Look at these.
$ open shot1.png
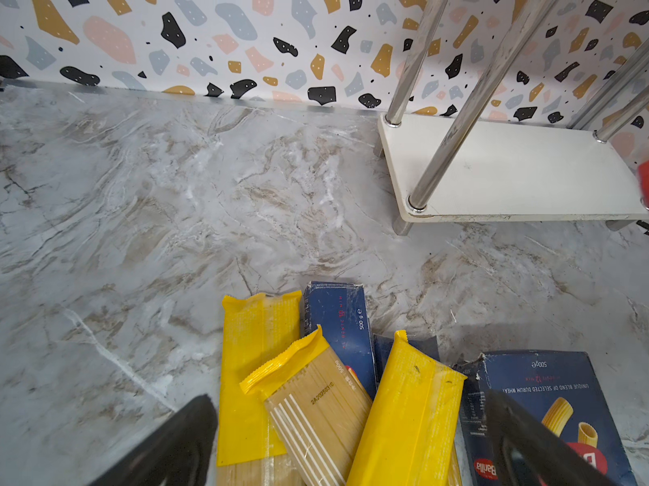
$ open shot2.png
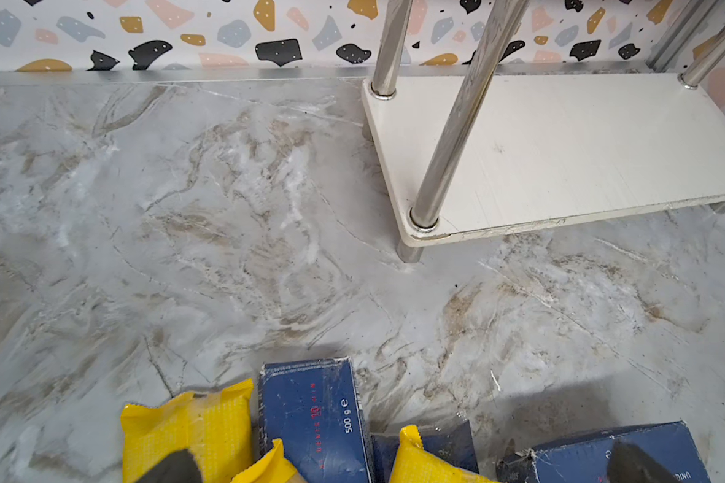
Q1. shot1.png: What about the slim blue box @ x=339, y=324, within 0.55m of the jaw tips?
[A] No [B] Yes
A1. [B] Yes

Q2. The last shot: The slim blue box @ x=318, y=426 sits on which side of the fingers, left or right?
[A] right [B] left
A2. [B] left

